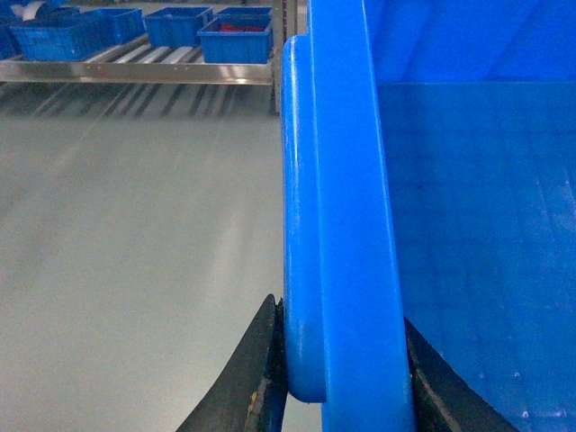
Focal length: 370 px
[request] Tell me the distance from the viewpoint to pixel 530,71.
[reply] About 27.3 centimetres.
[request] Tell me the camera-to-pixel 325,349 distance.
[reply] About 6.9 centimetres.
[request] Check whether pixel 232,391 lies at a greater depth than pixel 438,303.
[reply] No.
